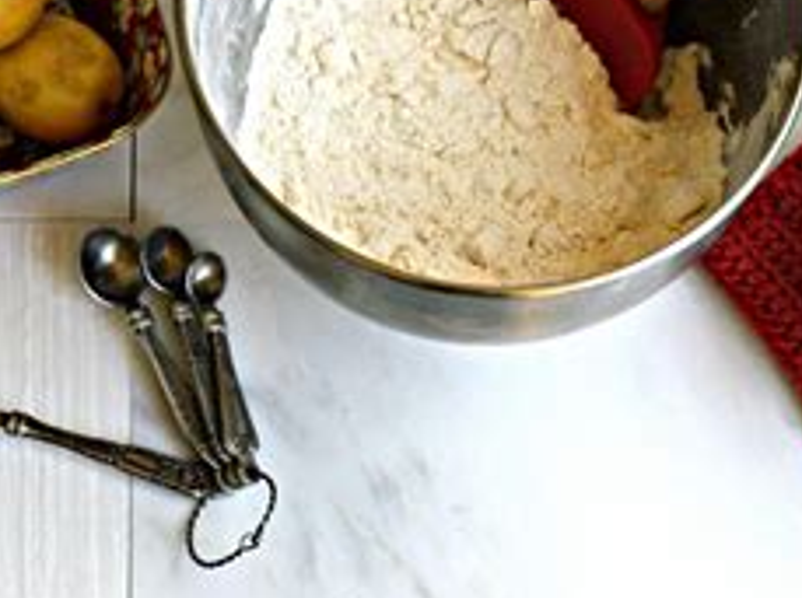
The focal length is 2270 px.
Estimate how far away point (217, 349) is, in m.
1.099
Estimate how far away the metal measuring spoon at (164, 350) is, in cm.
111.3
